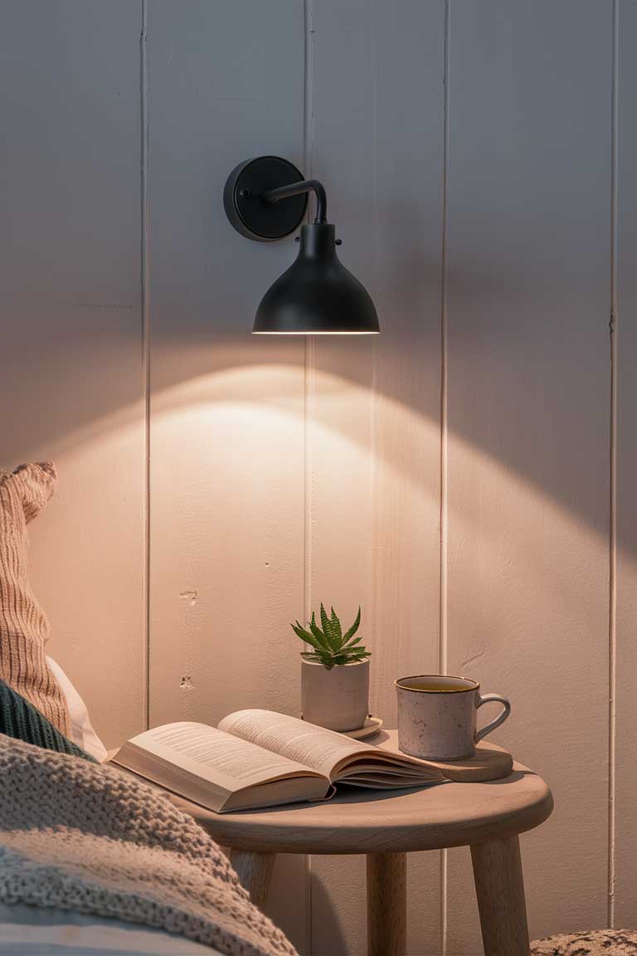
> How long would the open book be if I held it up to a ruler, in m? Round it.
0.3
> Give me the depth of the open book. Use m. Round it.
1.5
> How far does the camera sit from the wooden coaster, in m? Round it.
1.6
